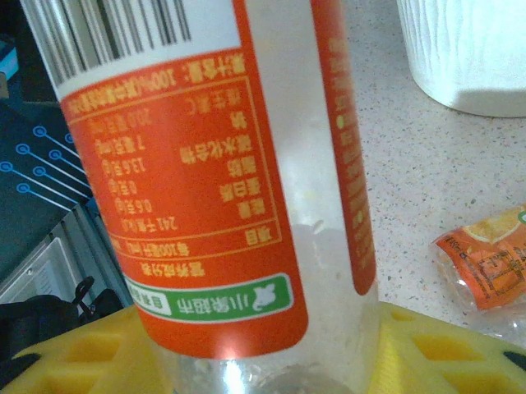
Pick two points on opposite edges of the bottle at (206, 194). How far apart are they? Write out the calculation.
Physical size: about 4.9 cm
Edges: (100, 209), (364, 174)
Apparent size = sqrt((364 - 100)^2 + (209 - 174)^2) = 266 px
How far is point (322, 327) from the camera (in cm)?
5.8
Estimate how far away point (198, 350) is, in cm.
5.6
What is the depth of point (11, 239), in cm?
54.5
